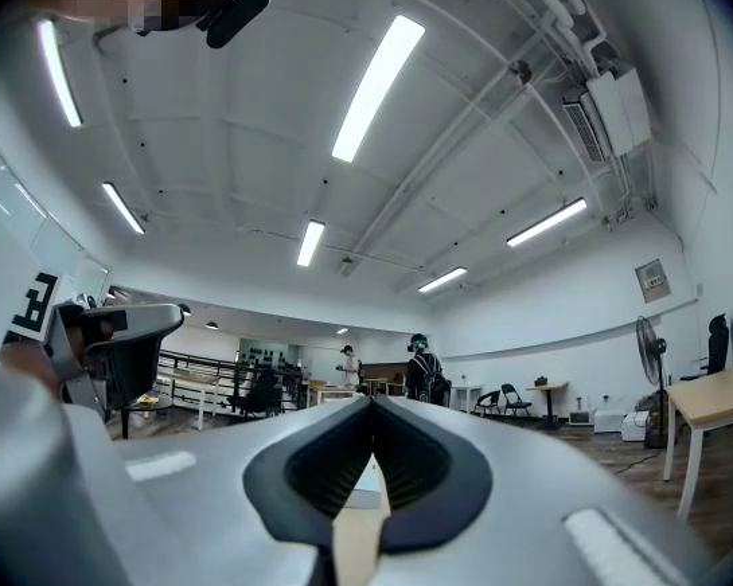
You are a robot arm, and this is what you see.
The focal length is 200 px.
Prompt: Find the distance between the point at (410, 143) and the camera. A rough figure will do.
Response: Approximately 7 feet.

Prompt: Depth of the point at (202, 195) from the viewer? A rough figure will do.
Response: Approximately 9 feet.

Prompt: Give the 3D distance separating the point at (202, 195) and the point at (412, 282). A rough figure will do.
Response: Approximately 16 feet.

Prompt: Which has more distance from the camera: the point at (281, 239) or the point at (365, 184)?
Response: The point at (281, 239).

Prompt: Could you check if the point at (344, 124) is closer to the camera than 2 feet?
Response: No.

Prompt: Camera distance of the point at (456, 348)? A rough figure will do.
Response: Approximately 16 feet.

